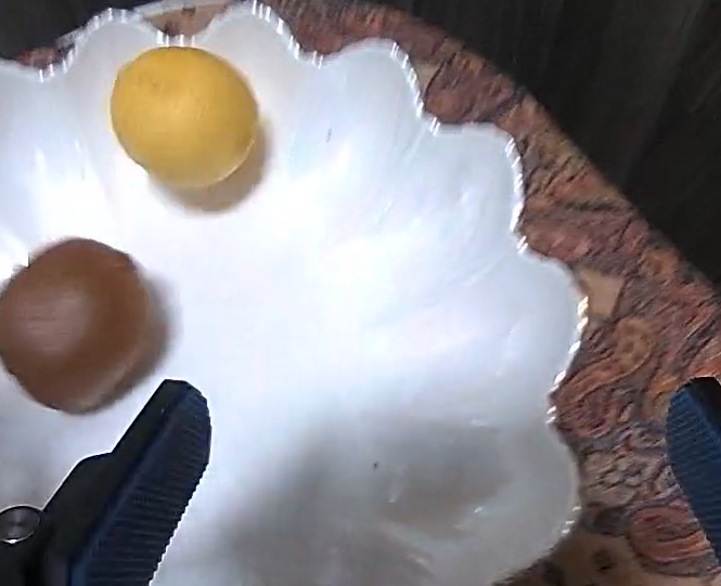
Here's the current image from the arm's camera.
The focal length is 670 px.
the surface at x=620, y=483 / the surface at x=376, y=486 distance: 91 millimeters.
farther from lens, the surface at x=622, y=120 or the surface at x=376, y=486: The surface at x=622, y=120.
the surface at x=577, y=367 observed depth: 250 millimeters.
